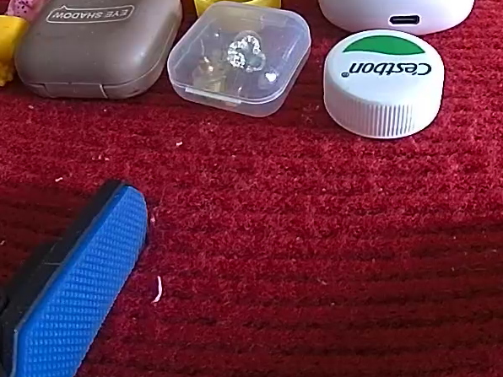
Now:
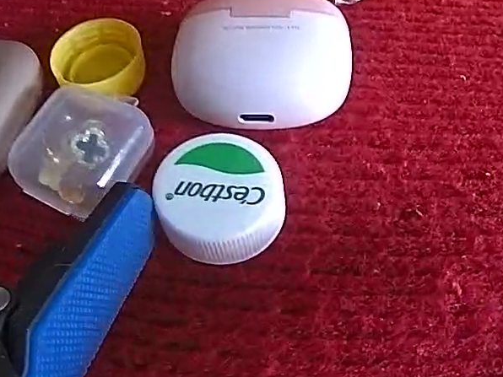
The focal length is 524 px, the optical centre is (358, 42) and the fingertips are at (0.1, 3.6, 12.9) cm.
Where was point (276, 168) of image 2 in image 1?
[434, 51]
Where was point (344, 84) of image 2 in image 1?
out of view
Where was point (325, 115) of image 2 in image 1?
[456, 23]
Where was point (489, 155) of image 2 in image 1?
out of view
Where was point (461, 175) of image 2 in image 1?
out of view
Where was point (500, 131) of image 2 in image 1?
out of view
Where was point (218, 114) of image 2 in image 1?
[366, 20]
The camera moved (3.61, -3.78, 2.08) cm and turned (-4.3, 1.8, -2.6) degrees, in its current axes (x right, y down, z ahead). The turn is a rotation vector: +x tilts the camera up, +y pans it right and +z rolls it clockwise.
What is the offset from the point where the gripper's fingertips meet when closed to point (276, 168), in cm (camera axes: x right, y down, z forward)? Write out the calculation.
In image 1: (434, 51)
Lens distortion: small
Without the rotation = (434, 51) rotated by (4.3, -1.8, 2.6) degrees = (418, 15)
Parallax in y = 15 − 168 = -153 px
Pixels from centre = 15 − 42 = -27 px
Depth = (focal length × move down − pixels from centre × move ahead) / parallax = (524 × (-3.78) − (-27) × 2.08) / (-153) = (-1980.72 − (-56.16)) / (-153) = -1924.56 / (-153) = 12.6 cm
Right of the camera = (x − centre x) × depth / focal length = (276 − 358) × 12.6 / 524 = -2.0 cm
Down from the camera = (y − centre y) × depth / focal length = (168 − 42) × 12.6 / 524 = 3.0 cm
From the fingertips = (right, down, depth) − fingertips = (-2.0, 3.0, 12.6) − (0.1, 3.6, 12.9) = (-2.1, -0.6, -0.3) cm
Between the fingers? maybe
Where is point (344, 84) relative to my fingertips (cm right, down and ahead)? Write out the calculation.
In image 1: out of view, so can't triangulate
Estimated depth ≈ 14.3 cm
Right of the camera = (x − centre x) × depth / focal length = (344 − 358) × 14.3 / 524 = -0.4 cm
Down from the camera = (y − centre y) × depth / focal length = (84 − 42) × 14.3 / 524 = 1.1 cm
From the fingertips = (right, down, depth) − fingertips = (-0.4, 1.1, 14.3) − (0.1, 3.6, 12.9) = (-0.5, -2.5, 1.4) cm
Between the fingers? no
